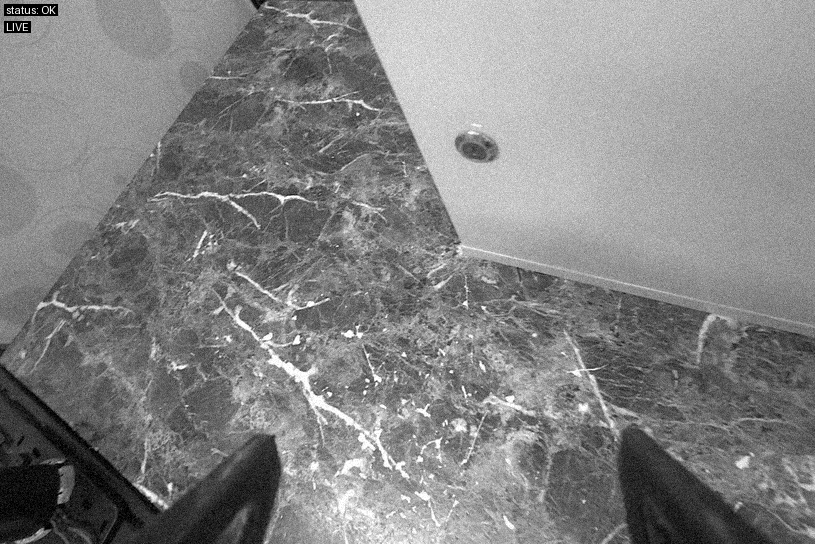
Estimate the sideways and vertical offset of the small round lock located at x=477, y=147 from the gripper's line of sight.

The lateral and vertical move bringing the gripper in line with the small round lock located at x=477, y=147 is 2.0cm to the right and 4.4cm up.

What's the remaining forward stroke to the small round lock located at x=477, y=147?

The approach-axis offset between the TCP and the small round lock located at x=477, y=147 is 14.8cm.

